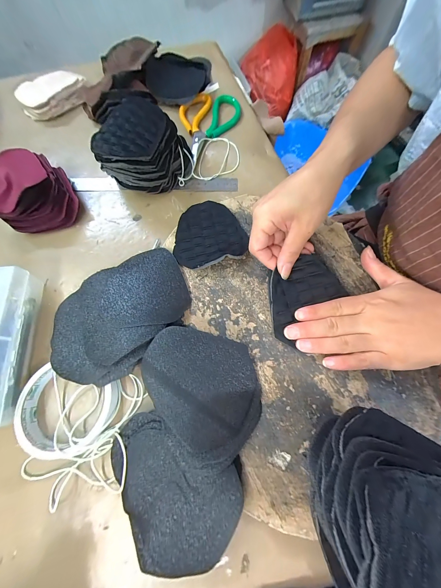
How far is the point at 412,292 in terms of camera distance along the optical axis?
0.675 ft

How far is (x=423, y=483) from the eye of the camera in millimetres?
120

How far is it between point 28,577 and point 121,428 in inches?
4.79

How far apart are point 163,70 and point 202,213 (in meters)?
0.33

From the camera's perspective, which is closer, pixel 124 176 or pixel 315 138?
pixel 124 176

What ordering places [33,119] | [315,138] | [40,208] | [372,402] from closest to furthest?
[372,402], [40,208], [33,119], [315,138]

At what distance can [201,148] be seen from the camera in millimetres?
349

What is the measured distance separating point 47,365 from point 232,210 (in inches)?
10.97

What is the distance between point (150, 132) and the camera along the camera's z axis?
0.27 meters

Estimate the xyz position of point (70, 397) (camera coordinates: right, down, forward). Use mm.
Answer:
(-156, 108, 220)

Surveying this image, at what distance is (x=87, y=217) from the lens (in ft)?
0.99

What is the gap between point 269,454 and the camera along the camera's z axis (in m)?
0.19

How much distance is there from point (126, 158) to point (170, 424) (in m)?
0.29

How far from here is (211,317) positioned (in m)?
0.24

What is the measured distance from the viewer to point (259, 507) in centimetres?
17.9

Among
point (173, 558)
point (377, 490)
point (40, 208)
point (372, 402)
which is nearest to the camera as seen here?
point (377, 490)

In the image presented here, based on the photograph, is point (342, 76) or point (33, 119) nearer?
point (33, 119)

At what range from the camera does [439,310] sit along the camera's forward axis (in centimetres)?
18.9

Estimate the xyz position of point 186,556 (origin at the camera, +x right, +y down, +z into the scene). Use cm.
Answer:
(-2.7, 20.7, 16.7)

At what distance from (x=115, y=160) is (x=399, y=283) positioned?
1.133 ft

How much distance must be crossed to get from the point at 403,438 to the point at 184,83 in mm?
595

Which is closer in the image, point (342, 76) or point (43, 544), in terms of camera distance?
point (43, 544)

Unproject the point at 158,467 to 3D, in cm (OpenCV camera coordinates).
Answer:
(-5.4, 15.1, 18.4)
